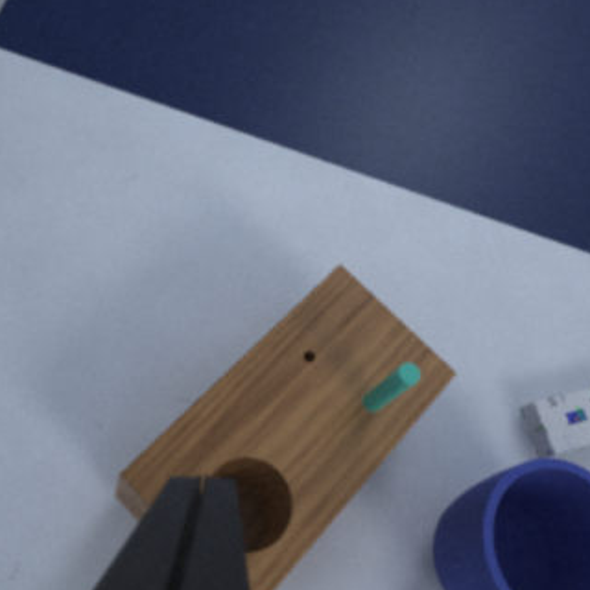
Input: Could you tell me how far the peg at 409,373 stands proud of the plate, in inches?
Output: 1.7
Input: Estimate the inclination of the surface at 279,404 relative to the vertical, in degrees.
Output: 90
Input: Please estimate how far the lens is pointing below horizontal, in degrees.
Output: 62
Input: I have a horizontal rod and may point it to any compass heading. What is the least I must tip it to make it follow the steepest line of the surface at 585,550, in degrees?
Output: 86
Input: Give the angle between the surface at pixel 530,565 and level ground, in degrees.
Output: 0
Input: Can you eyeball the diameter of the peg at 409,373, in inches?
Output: 0.4
